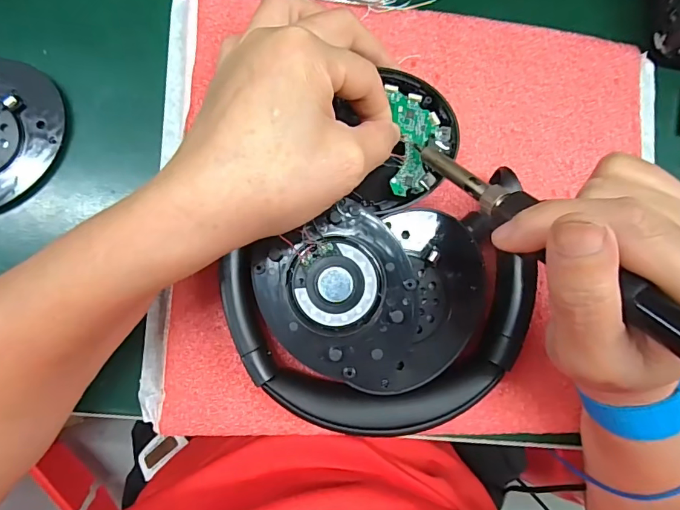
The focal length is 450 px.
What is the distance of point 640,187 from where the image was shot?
0.160 meters

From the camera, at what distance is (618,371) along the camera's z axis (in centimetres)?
15.2

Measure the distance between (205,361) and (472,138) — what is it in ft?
0.614

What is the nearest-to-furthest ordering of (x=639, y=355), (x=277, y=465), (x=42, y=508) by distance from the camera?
(x=639, y=355) → (x=277, y=465) → (x=42, y=508)

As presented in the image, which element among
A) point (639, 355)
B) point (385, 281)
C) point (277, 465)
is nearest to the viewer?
point (639, 355)

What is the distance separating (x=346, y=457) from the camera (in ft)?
1.101

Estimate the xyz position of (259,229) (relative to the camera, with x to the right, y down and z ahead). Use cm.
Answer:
(-3.0, -1.0, 16.7)

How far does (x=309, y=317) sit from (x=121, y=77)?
16.4 cm

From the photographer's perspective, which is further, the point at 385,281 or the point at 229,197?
the point at 385,281

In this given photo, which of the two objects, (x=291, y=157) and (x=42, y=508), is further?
(x=42, y=508)

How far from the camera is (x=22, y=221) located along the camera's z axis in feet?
0.739

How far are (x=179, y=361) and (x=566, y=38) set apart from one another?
0.924ft

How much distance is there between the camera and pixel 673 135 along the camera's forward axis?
0.283 m

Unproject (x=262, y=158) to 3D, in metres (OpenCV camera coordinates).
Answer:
(-0.027, -0.034, 0.157)

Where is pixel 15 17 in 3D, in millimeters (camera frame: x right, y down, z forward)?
(-171, -125, 230)

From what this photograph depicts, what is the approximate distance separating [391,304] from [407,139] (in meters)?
0.087

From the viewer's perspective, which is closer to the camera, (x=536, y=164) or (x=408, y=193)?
(x=408, y=193)

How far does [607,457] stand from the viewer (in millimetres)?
227

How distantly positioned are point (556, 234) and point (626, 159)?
53mm

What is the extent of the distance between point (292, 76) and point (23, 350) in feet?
0.450

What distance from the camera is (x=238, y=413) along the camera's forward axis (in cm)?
22.7

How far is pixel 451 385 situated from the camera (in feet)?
0.725

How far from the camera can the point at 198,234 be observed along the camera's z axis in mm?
160
